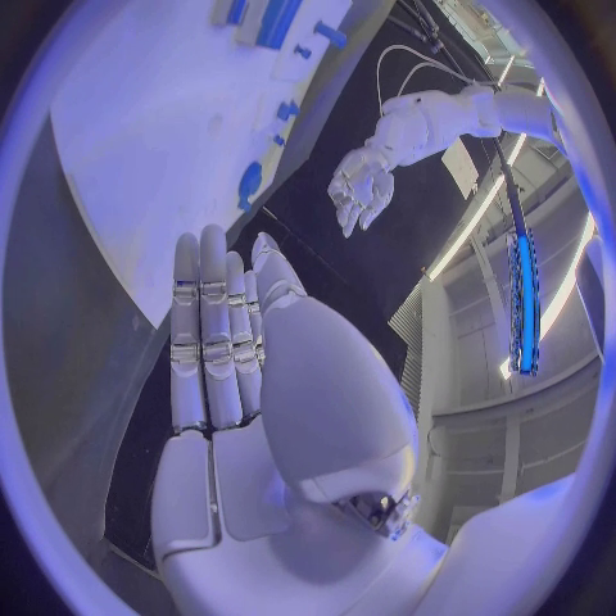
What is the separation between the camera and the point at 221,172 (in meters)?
0.17

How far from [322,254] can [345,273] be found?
18.0cm

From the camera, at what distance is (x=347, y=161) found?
259mm

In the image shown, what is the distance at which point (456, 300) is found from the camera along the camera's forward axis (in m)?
2.30

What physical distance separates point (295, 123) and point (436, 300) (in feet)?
9.04

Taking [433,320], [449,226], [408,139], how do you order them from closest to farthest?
[408,139] < [449,226] < [433,320]

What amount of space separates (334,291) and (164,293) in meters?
0.96

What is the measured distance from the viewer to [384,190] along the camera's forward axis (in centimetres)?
25.7

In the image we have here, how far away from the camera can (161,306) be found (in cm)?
19.2

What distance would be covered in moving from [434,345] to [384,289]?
1.37 m

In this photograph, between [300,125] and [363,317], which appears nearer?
[300,125]

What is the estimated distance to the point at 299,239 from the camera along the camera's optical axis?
100.5cm

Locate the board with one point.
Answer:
[143, 143]

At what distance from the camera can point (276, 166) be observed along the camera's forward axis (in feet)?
1.15

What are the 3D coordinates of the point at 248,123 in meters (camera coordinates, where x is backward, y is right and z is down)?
(-0.158, -0.065, -0.178)

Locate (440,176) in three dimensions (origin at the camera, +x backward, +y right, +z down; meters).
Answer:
(-0.708, 0.812, -0.616)

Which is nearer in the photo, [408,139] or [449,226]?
[408,139]

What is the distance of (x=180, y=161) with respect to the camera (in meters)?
0.10
